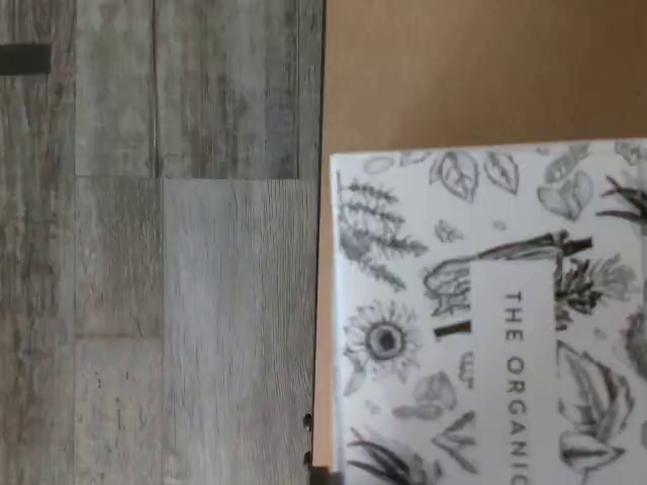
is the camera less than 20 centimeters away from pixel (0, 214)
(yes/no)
no
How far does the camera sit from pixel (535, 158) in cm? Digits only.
11.0
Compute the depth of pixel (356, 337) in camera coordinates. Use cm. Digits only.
11.3
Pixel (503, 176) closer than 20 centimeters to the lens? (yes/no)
yes
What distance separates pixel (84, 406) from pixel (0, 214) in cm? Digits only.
12.7
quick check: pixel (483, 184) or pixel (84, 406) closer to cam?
pixel (483, 184)
